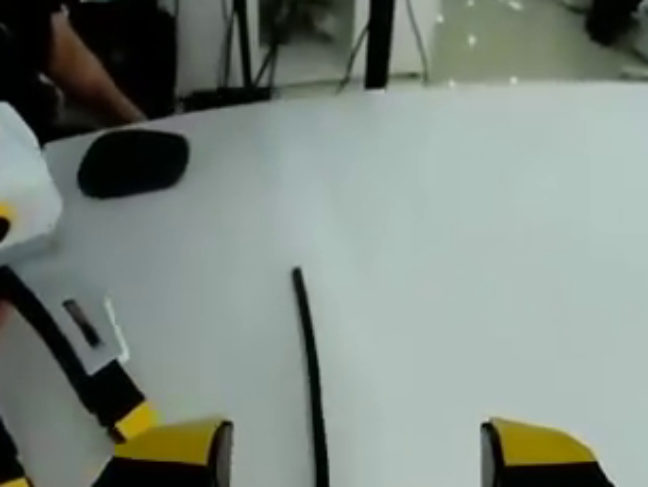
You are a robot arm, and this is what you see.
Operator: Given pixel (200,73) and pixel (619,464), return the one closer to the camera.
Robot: pixel (619,464)
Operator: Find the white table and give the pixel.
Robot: (574,254)
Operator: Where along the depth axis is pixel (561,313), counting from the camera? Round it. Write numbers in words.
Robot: twenty-eight centimetres
